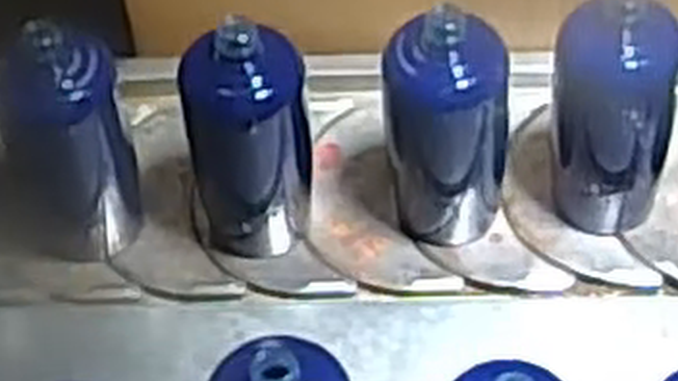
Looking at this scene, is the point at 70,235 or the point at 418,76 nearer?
the point at 418,76

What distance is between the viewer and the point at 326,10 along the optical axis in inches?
41.79

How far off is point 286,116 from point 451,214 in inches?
5.84

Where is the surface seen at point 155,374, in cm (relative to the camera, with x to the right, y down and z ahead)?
(-12.3, 12.3, 89.7)

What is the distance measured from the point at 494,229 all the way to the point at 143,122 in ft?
0.933

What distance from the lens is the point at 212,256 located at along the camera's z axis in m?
0.975

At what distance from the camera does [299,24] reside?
106.9 centimetres

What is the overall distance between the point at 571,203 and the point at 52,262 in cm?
37.6

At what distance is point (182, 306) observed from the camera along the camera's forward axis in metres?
0.956

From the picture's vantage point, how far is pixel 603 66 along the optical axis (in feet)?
2.915

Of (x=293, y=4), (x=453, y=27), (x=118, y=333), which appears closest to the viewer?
(x=453, y=27)

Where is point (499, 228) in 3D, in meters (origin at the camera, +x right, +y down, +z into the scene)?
(0.116, 0.027, 0.967)

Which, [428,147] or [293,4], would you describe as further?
[293,4]

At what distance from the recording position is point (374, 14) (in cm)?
105.8

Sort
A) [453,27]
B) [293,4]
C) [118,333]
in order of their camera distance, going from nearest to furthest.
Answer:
[453,27] → [118,333] → [293,4]

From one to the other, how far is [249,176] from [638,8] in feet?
0.907

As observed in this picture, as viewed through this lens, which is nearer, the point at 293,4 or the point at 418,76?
the point at 418,76

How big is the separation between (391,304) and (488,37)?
0.194 meters

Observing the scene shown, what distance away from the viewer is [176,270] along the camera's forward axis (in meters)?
0.968

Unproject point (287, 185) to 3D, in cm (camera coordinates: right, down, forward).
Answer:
(-3.5, -0.3, 92.4)

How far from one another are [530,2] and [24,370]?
46.7 cm

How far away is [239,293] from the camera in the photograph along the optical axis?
3.141 ft

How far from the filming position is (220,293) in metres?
0.958
